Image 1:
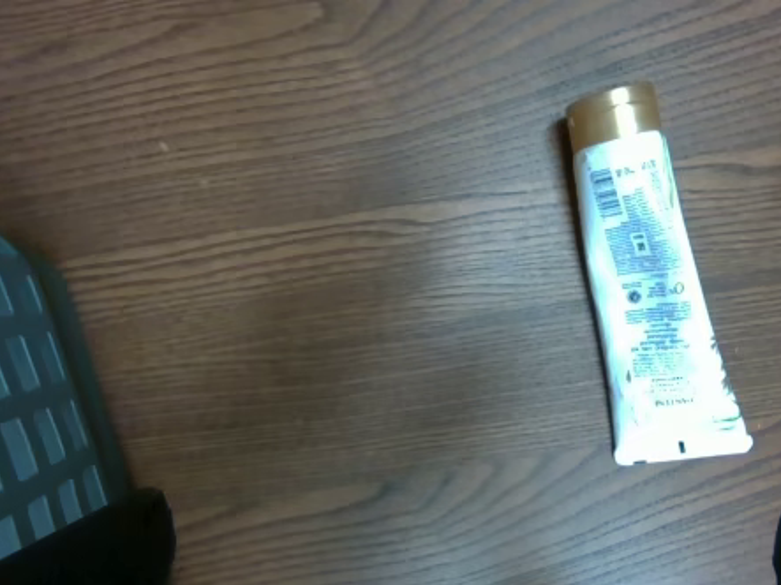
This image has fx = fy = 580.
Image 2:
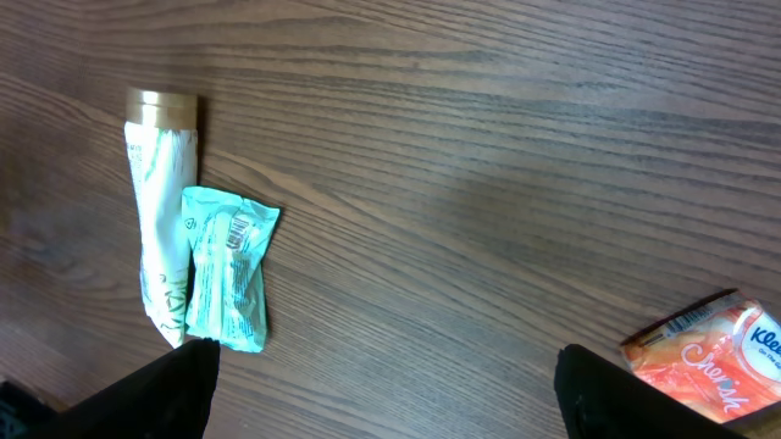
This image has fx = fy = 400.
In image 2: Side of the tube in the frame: left.
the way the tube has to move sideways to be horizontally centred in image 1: left.
